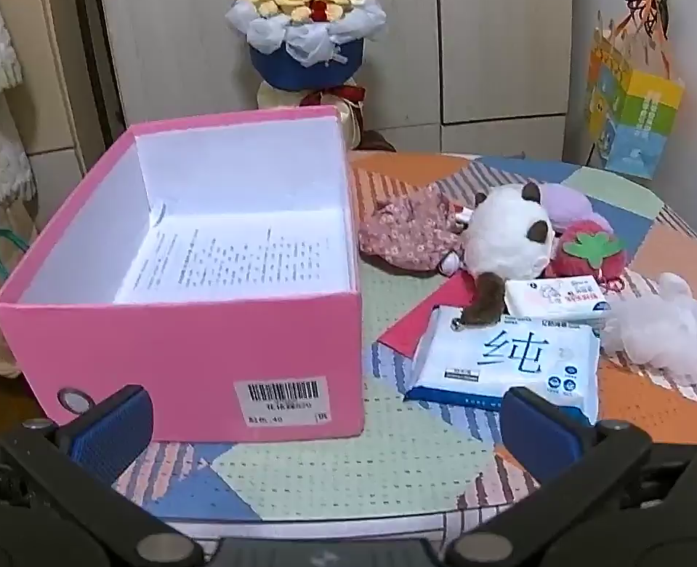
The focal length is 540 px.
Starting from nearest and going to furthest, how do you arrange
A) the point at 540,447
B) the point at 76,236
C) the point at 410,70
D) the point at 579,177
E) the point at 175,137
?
the point at 540,447, the point at 76,236, the point at 175,137, the point at 579,177, the point at 410,70

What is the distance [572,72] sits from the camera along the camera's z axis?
1.214 metres

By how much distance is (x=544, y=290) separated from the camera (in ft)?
1.303

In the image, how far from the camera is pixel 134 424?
0.120 m

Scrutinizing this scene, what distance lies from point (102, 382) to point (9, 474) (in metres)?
0.231

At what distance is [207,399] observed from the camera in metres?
0.293

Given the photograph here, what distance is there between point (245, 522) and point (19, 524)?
235 mm

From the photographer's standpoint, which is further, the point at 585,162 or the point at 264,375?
the point at 585,162

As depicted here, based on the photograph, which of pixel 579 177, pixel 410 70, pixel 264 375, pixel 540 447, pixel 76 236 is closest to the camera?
pixel 540 447

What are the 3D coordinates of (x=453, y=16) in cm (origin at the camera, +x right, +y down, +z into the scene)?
(23.9, -58.6, 108.3)

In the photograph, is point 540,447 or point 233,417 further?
point 233,417

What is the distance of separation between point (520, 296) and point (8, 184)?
4.017ft

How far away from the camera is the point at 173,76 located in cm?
105.0

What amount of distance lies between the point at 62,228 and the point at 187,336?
170mm

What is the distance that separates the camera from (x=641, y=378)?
0.344 meters

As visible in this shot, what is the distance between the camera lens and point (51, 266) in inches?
13.21

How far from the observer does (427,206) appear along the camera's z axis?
0.476 m

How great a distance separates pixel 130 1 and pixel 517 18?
85.6cm

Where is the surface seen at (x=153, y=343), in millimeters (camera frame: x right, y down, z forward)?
(-101, 32, 268)

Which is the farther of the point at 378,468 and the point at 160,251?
the point at 160,251

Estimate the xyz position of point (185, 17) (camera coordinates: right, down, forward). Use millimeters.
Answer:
(-330, -546, 984)

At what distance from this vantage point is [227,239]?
51.1 centimetres

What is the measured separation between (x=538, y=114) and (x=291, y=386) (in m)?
1.192
